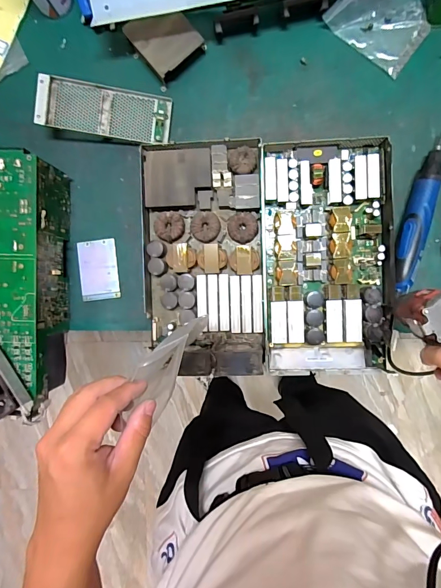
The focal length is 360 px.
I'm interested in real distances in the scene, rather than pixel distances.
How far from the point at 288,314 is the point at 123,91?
0.483m

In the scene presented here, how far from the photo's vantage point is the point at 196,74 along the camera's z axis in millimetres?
631

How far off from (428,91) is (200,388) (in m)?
1.141

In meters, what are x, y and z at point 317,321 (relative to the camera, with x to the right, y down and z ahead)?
(0.165, 0.048, 0.608)

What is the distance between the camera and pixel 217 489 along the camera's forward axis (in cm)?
44.4

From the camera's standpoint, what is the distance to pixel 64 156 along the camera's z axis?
0.651 metres

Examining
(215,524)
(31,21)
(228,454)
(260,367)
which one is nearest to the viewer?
(215,524)

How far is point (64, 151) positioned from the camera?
25.61 inches

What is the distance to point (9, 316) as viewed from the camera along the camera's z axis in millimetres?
553

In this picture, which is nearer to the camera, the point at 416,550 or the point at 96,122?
the point at 416,550

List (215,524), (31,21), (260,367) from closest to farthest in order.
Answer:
(215,524) → (260,367) → (31,21)

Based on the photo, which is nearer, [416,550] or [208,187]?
[416,550]

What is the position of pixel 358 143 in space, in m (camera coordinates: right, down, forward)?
(0.232, -0.254, 0.600)

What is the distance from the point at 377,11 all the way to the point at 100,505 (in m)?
0.796

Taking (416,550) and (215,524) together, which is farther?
(215,524)

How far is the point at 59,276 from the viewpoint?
0.628 metres

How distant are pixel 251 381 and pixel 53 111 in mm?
1082

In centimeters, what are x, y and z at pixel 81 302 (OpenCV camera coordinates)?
(-25.7, 1.6, 66.0)

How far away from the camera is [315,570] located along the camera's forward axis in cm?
26.5

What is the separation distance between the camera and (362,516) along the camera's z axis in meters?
0.325

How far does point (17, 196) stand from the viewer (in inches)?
21.50

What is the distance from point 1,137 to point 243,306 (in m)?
0.542

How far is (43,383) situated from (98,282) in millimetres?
192
